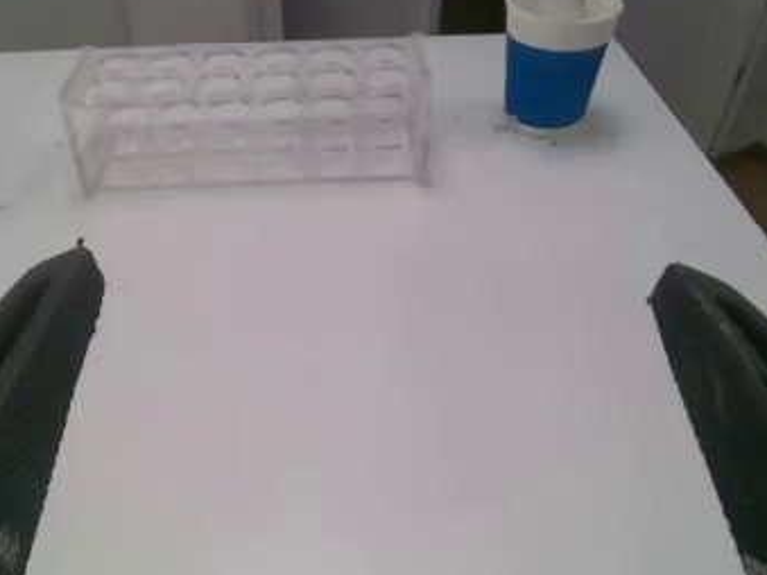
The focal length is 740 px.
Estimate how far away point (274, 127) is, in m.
0.498
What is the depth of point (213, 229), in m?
0.470
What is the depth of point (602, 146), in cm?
52.7
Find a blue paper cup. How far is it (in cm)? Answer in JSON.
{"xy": [555, 46], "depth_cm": 48.7}
